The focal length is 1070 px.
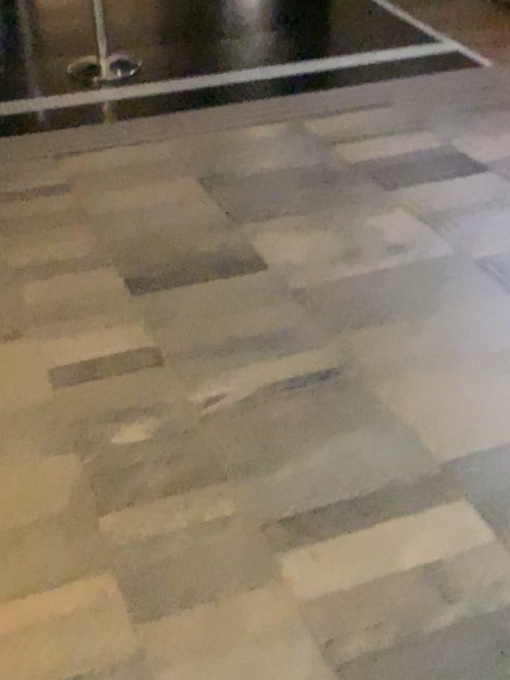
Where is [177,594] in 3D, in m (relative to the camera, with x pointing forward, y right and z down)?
(2.17, -0.15, 0.49)

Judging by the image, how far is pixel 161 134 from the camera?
4.51 meters

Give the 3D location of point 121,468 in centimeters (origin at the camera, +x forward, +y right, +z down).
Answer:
(253, -31, 29)

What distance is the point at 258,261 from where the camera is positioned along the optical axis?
11.2ft

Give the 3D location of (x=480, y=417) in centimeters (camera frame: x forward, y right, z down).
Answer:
(262, 55, 19)

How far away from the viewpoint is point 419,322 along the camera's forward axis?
3.04m

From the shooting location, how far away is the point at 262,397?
9.03ft

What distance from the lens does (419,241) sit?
3493 millimetres

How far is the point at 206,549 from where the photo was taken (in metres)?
2.28

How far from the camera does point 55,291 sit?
3306mm

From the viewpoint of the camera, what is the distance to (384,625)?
207 centimetres

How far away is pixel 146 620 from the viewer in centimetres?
212

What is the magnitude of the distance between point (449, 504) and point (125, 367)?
99cm
